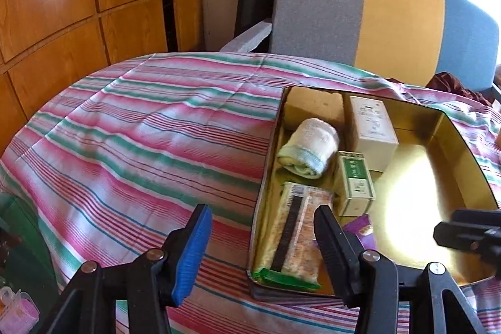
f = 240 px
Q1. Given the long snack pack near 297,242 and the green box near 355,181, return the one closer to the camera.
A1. the long snack pack

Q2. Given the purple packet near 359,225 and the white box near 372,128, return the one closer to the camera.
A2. the purple packet

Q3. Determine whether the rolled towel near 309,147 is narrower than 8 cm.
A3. yes

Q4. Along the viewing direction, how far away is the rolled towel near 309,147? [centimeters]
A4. 24.7 cm

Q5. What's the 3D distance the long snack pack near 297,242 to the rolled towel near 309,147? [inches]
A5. 4.1 in

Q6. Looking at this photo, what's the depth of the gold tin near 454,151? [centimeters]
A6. 26.4 cm

